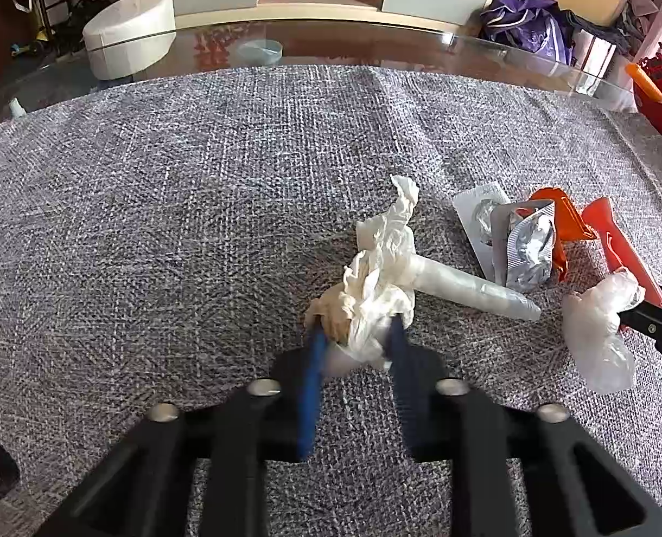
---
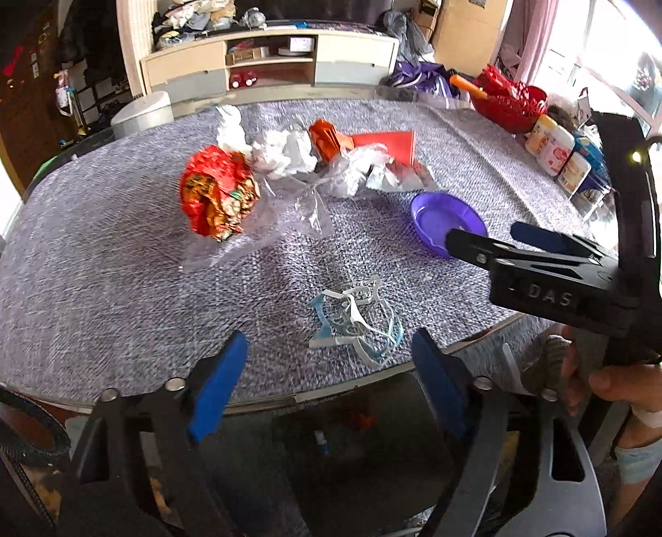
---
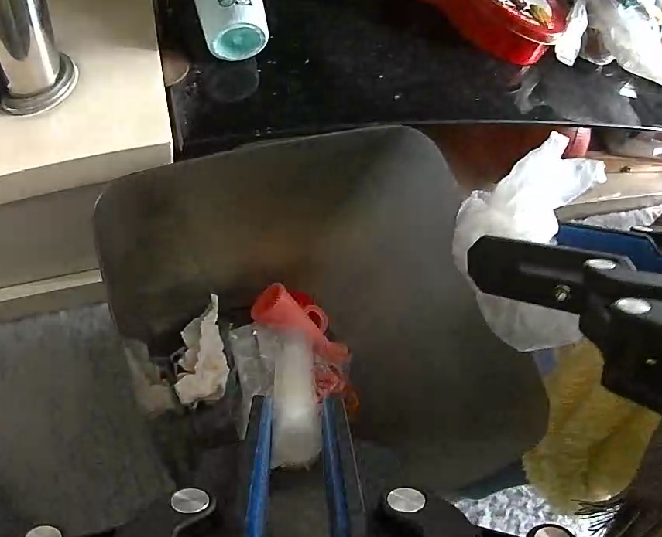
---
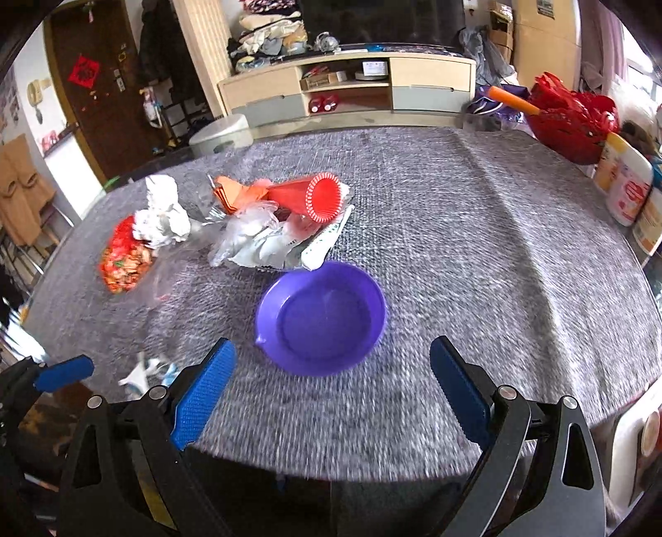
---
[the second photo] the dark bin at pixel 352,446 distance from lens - 0.389 meters
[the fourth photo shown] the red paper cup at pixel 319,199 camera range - 0.182 meters
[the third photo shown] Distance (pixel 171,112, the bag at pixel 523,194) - 0.199 meters
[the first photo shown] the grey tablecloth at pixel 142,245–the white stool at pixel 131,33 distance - 0.955 meters
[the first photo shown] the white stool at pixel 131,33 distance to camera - 0.654 meters
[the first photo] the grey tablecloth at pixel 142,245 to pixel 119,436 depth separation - 0.044 meters
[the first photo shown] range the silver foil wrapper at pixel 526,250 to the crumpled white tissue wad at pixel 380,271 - 0.070 meters
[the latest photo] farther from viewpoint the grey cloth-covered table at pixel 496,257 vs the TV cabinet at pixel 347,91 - the TV cabinet
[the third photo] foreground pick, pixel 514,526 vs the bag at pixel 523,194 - the bag at pixel 523,194
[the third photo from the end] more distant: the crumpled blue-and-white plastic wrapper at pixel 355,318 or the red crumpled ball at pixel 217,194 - the crumpled blue-and-white plastic wrapper
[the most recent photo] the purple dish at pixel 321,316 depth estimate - 0.160 meters
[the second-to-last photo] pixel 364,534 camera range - 0.071 meters
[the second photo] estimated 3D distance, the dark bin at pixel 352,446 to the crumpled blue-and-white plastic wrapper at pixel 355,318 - 0.385 meters
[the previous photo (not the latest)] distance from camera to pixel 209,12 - 0.253 meters
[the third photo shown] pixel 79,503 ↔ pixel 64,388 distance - 0.104 meters
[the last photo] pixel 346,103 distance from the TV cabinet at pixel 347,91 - 0.087 meters
